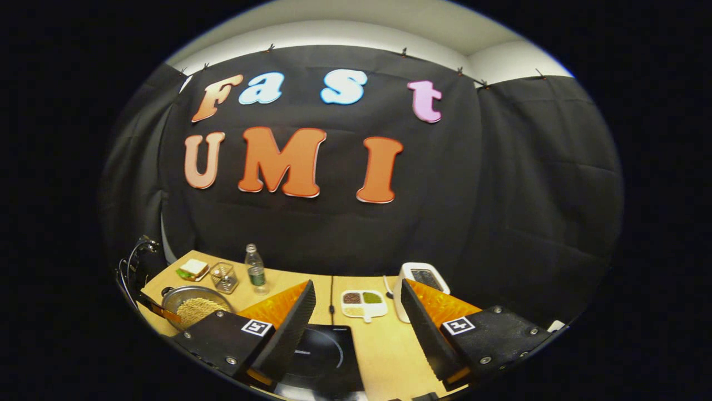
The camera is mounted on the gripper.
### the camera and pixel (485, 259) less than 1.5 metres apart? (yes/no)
yes

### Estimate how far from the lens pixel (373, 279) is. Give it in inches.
29.0 inches

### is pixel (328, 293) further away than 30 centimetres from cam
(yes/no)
yes

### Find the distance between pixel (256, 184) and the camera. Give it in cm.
65.8 centimetres

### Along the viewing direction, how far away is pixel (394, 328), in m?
0.431 metres

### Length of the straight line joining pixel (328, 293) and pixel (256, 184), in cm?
57.9 centimetres

